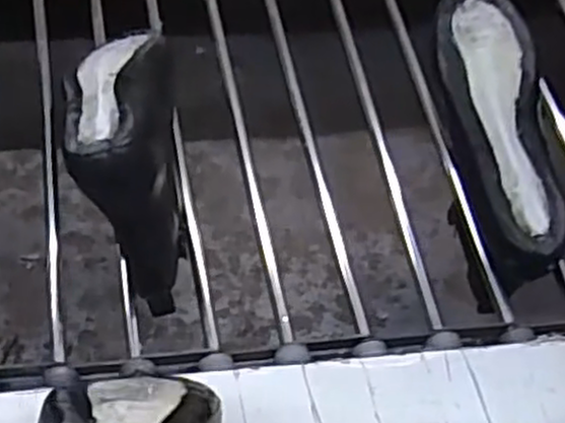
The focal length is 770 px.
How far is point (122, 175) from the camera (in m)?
0.560
